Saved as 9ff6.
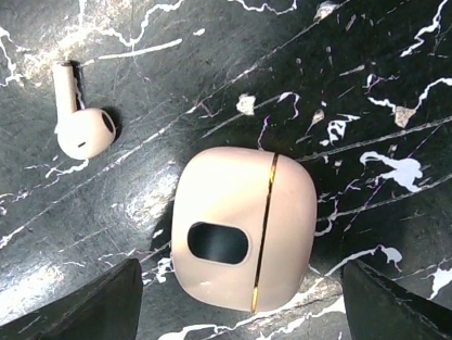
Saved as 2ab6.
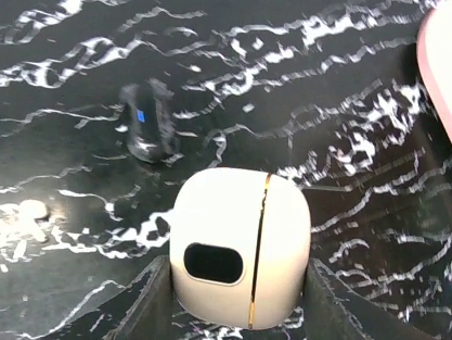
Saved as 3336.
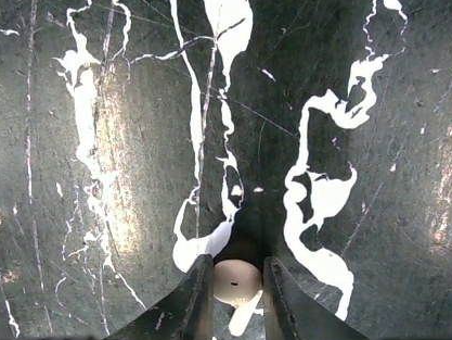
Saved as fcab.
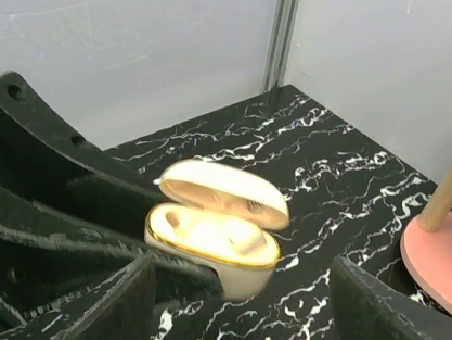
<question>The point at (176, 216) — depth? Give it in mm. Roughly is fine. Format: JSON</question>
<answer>{"value_mm": 167}</answer>
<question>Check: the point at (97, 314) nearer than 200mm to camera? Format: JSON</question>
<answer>{"value": true}</answer>
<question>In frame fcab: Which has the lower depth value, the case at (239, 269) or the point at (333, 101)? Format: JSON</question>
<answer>{"value": "case at (239, 269)"}</answer>
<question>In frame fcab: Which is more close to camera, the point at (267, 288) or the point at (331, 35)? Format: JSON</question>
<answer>{"value": "point at (267, 288)"}</answer>
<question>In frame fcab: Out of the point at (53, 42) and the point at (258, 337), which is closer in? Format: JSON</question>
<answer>{"value": "point at (258, 337)"}</answer>
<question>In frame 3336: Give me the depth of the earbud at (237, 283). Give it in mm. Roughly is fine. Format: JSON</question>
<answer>{"value_mm": 143}</answer>
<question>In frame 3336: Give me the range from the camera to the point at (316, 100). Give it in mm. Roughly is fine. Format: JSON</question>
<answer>{"value_mm": 131}</answer>
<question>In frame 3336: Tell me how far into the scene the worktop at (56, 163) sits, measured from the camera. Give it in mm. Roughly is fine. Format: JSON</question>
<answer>{"value_mm": 143}</answer>
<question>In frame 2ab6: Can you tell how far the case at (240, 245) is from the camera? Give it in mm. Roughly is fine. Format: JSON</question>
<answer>{"value_mm": 126}</answer>
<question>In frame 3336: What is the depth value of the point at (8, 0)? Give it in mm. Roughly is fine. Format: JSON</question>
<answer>{"value_mm": 129}</answer>
